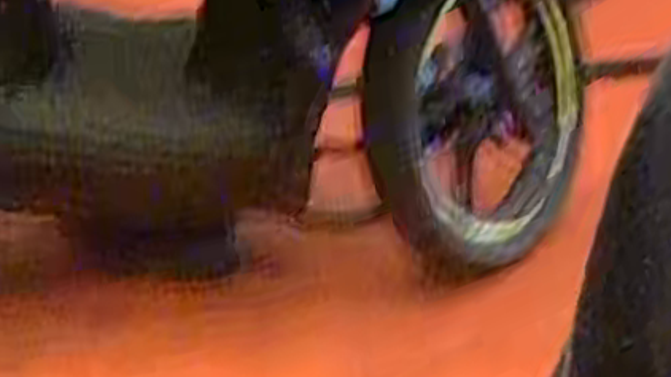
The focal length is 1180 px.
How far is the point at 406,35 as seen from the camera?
1.650m

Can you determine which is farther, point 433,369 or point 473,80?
point 473,80

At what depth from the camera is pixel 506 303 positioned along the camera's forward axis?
5.079 ft

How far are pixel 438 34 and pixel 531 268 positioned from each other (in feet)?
1.162

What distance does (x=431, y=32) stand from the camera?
1674 millimetres

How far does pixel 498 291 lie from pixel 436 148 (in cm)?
27.5

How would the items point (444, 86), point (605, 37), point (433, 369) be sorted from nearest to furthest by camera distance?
point (433, 369), point (444, 86), point (605, 37)

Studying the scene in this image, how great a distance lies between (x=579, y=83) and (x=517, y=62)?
22.1 cm

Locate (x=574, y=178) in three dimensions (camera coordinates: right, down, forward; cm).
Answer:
(39.4, -1.5, 196.7)

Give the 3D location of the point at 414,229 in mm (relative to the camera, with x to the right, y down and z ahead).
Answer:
(121, 64, 1822)

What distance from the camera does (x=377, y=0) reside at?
1.572m

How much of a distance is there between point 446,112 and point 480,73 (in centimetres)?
8.6

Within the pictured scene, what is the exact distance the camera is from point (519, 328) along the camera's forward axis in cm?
152.0

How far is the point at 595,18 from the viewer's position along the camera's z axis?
6.898 feet

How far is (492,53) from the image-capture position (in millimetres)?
1785

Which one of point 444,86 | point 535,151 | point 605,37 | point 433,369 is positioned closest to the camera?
point 433,369

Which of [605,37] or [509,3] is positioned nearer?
[509,3]

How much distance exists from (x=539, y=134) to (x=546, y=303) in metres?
0.447

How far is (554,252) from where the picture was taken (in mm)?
1661

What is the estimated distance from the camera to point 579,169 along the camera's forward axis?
198.2cm

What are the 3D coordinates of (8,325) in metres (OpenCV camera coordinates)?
(-0.427, 0.179, 1.516)

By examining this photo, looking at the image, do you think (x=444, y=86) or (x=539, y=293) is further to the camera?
(x=444, y=86)

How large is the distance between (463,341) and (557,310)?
14.8cm
